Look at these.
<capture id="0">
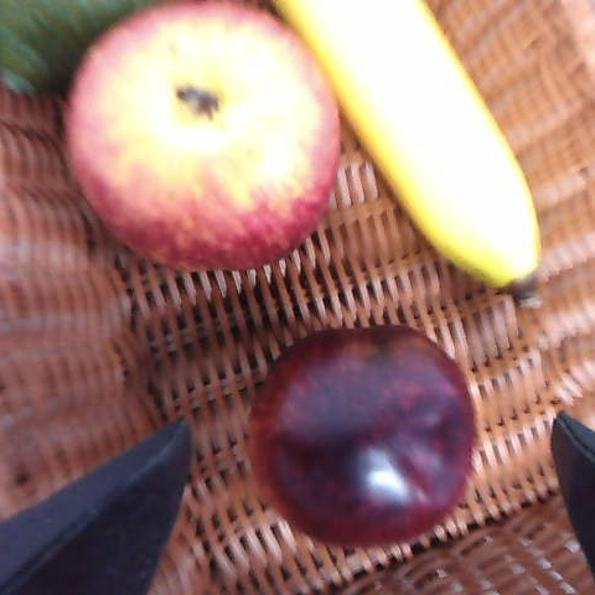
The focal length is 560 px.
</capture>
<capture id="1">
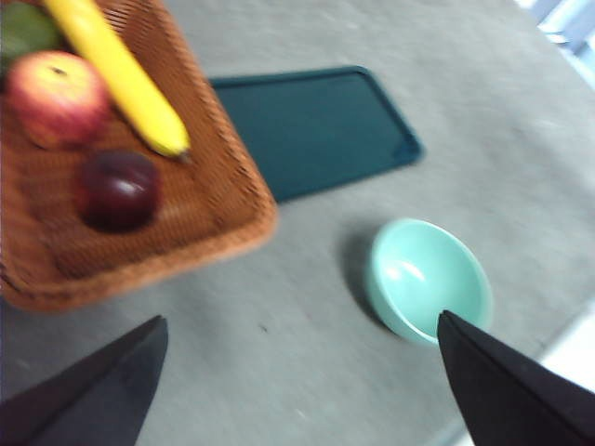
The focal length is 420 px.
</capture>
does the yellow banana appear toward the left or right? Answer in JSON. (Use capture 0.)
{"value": "right"}

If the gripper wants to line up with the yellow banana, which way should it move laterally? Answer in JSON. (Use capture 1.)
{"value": "left"}

